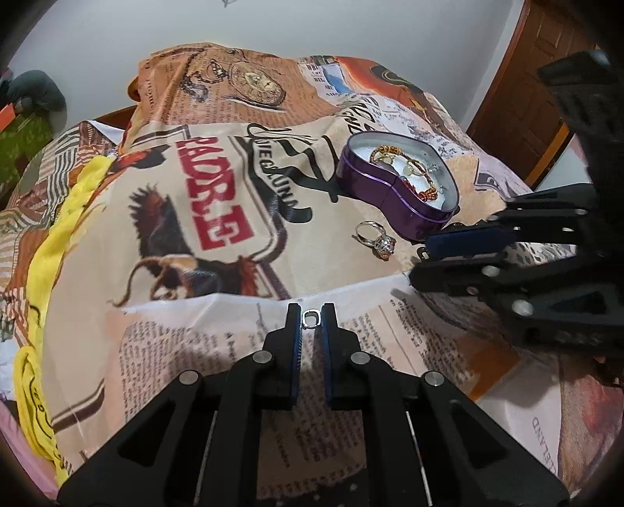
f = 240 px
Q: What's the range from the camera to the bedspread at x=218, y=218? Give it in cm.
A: 14.4 cm.
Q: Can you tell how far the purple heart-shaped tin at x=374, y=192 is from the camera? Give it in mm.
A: 174 mm.
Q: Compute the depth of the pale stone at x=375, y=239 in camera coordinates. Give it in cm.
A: 16.6 cm.
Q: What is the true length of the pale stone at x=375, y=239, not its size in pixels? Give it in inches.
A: 1.3 in.
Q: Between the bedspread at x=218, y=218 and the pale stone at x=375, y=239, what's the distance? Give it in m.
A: 0.107 m.
